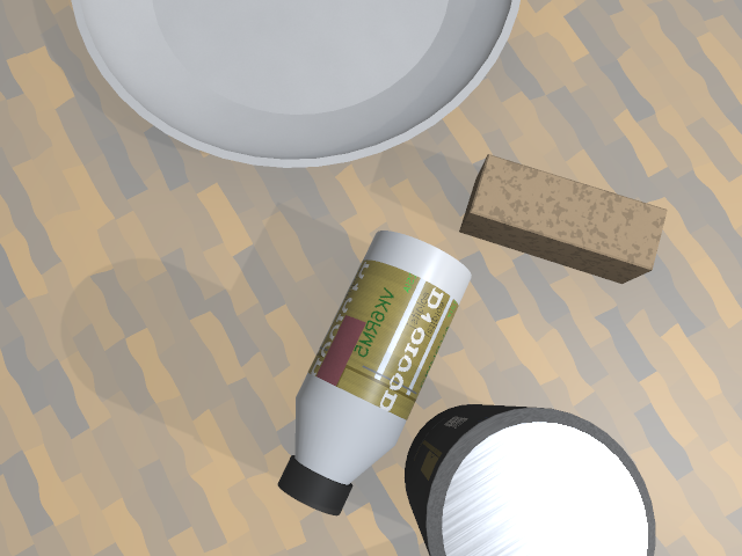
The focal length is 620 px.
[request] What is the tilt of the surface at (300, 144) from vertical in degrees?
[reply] 63
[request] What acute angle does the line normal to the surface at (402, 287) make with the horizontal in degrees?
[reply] 86
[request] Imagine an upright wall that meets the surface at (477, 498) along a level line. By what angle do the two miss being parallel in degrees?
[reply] 90
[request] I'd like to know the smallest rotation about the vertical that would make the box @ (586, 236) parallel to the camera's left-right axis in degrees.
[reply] 18
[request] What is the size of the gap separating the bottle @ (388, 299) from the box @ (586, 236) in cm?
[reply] 2.5
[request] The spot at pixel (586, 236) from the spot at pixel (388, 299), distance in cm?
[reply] 9.5
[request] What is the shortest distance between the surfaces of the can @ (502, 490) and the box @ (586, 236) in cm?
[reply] 7.8
